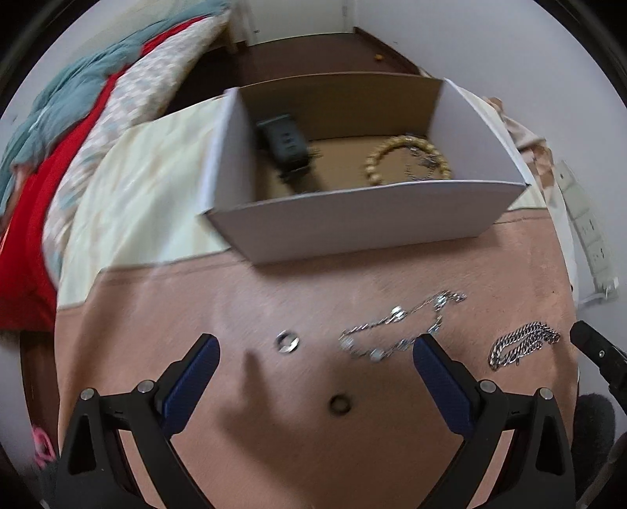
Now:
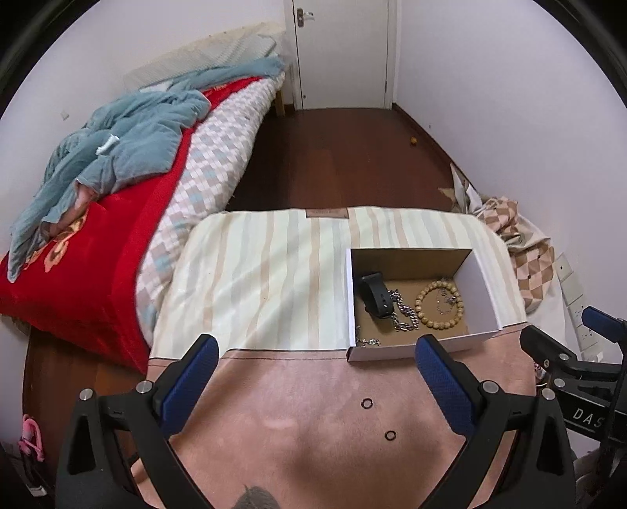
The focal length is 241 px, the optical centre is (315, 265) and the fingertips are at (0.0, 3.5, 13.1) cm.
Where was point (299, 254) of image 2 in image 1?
[198, 138]
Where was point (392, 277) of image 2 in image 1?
[323, 134]
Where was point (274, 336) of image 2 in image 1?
[148, 239]
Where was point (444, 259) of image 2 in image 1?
[402, 95]
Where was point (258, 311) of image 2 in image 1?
[136, 214]
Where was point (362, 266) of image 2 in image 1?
[262, 111]
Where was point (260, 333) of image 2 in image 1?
[131, 238]
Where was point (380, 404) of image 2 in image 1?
[313, 342]
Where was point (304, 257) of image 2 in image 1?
[201, 137]
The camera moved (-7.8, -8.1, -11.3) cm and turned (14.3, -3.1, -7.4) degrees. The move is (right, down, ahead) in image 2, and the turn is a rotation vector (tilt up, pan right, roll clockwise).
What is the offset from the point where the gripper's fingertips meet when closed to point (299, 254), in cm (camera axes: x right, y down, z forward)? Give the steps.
Match in image 1: (198, 138)
Lens distortion: too large to triangulate
Estimated depth ≈ 35.9 cm
Right of the camera = (x - centre x) × depth / focal length = (299 - 315) × 35.9 / 241 = -2.4 cm
Down from the camera = (y - centre y) × depth / focal length = (254 - 265) × 35.9 / 241 = -1.6 cm
From the fingertips = (right, down, depth) - fingertips = (-2.4, -1.6, 35.9) - (0.0, 3.5, 13.1) = (-2.4, -5.1, 22.8) cm
Would closing now pinch that exact spot? no
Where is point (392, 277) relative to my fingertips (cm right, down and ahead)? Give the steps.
Match in image 1: (323, 134)
Lens distortion: too large to triangulate
Estimated depth ≈ 32.7 cm
Right of the camera ≈ 11.0 cm
Down from the camera ≈ 1.6 cm
From the fingertips = (right, down, depth) - fingertips = (11.0, 1.6, 32.7) - (0.0, 3.5, 13.1) = (11.0, -1.9, 19.6) cm
Would closing now pinch that exact spot? no
